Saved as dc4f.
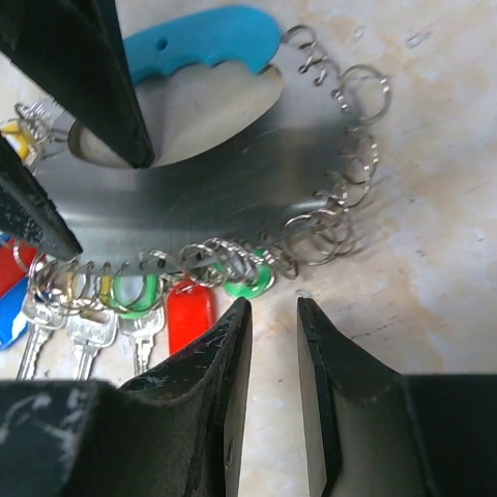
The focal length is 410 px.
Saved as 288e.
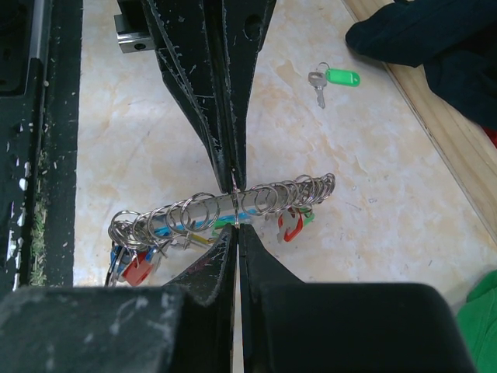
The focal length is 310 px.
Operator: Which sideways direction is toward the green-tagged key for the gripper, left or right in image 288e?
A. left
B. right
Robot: B. right
